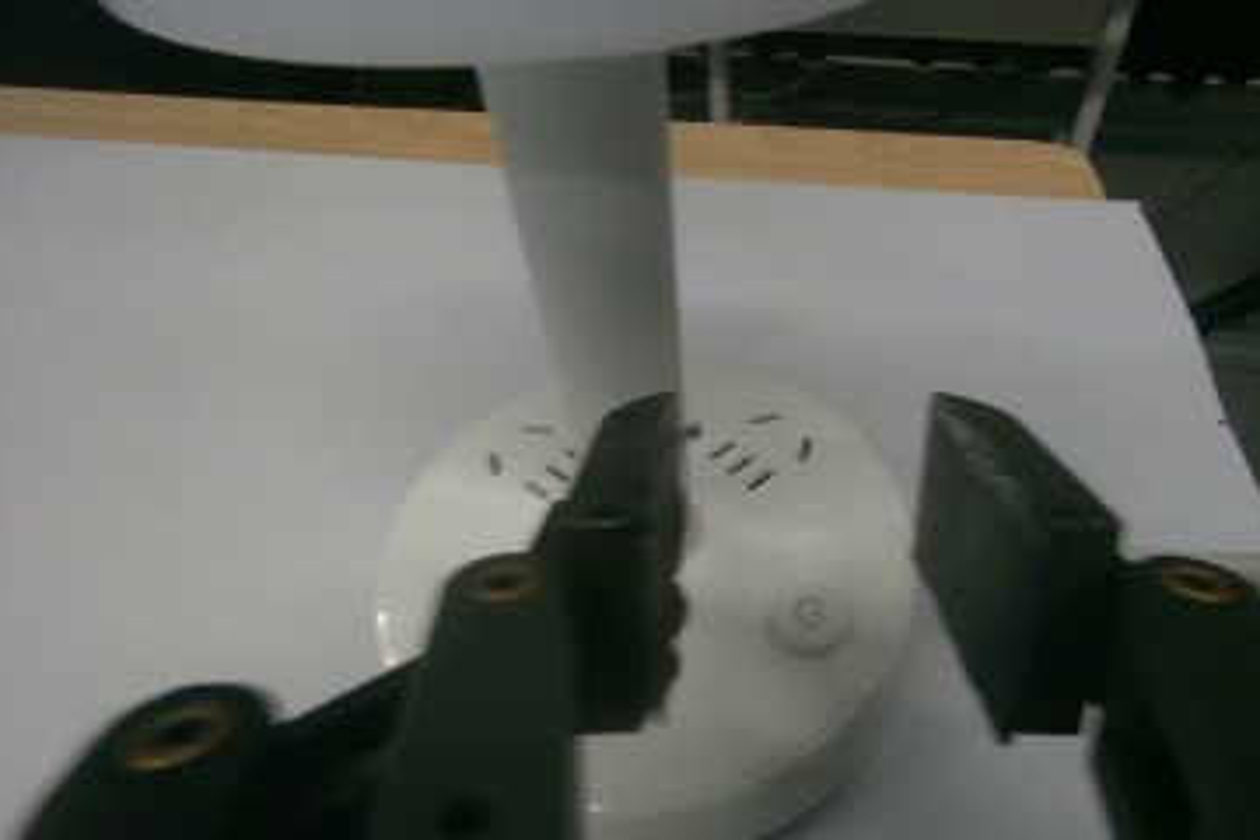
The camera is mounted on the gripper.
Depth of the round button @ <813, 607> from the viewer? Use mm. 151 millimeters
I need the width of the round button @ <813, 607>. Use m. 0.016 meters
